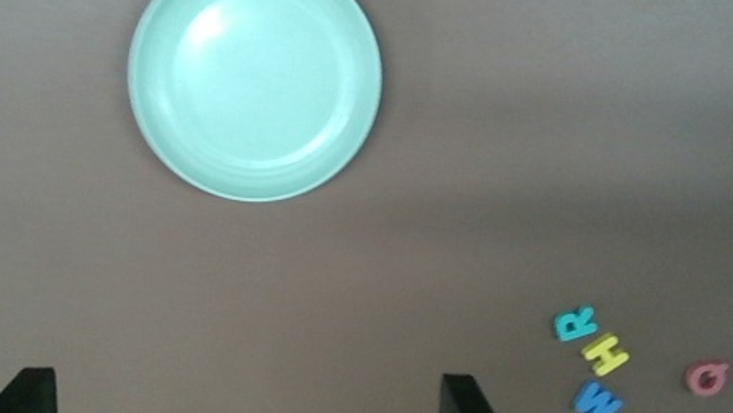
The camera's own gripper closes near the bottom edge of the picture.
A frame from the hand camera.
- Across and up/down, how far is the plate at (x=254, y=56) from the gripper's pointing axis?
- Shift 2.0 centimeters to the left and 11.4 centimeters up.
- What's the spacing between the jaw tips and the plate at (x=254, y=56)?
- Something like 39.9 centimeters.
